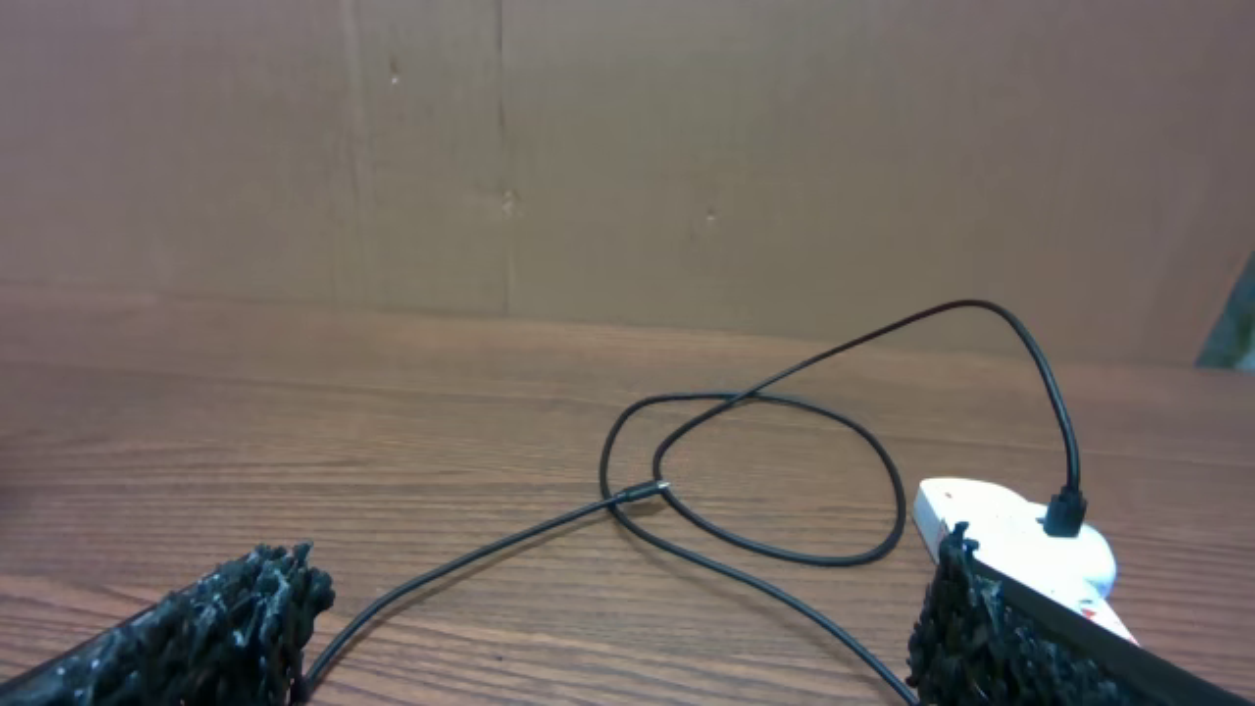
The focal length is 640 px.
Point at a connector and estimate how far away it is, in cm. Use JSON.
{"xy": [1065, 510], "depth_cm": 28.4}
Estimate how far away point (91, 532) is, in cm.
35.4
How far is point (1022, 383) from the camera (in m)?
0.554
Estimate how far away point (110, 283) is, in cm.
68.2
